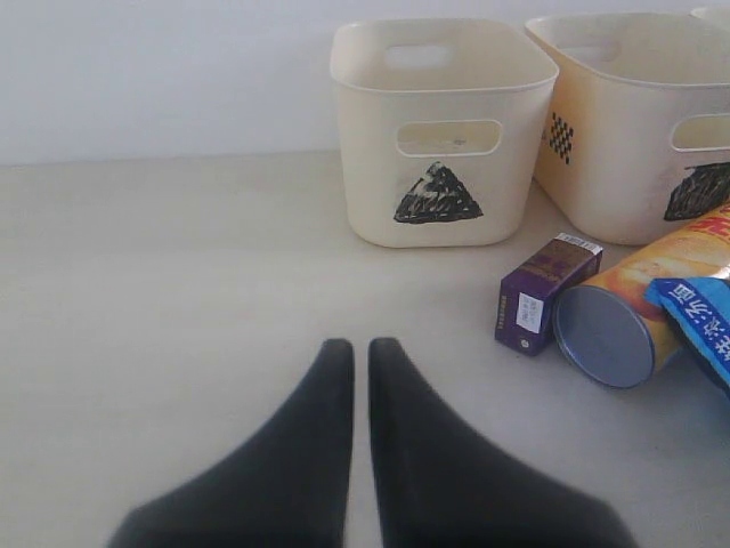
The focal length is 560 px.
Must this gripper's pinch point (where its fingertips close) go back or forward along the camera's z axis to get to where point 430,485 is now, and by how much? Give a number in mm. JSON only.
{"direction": "back", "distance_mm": 59}

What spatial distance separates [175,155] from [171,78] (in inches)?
3.68

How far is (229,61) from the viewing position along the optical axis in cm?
61.6

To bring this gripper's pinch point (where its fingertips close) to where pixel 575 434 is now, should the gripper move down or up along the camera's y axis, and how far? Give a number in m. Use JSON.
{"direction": "down", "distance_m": 0.076}

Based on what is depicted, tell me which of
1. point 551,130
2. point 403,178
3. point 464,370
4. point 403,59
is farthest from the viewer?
point 403,59

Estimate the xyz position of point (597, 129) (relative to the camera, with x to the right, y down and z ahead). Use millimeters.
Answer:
(184, -93, 444)

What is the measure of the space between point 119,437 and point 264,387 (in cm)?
8.8

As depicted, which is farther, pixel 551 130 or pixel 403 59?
pixel 403 59

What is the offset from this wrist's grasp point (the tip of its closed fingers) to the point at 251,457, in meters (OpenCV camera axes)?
(-0.016, -0.006, -0.049)

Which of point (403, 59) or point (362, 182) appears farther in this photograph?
point (403, 59)

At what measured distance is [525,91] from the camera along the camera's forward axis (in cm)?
40.5

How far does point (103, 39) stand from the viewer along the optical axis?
595 millimetres

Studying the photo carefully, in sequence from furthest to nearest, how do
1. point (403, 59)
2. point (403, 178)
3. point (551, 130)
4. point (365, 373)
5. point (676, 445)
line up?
point (403, 59), point (551, 130), point (403, 178), point (676, 445), point (365, 373)

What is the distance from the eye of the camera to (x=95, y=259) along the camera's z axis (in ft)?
1.620

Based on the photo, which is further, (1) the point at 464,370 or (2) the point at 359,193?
(2) the point at 359,193

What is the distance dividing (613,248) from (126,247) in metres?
0.431

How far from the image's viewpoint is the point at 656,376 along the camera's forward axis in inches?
14.36

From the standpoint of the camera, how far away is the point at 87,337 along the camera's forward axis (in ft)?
1.344

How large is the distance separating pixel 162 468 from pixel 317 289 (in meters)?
0.178

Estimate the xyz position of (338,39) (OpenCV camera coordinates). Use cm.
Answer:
(-2.4, -20.4, 54.9)

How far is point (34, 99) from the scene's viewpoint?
62.6 centimetres

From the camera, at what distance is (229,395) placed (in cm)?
36.0

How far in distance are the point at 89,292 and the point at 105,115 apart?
0.273 m

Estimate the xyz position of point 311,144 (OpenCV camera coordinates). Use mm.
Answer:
(-61, -126, 677)

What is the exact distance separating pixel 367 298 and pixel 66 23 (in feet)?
1.429

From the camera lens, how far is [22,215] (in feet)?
1.853

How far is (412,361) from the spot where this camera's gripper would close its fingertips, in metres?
0.267
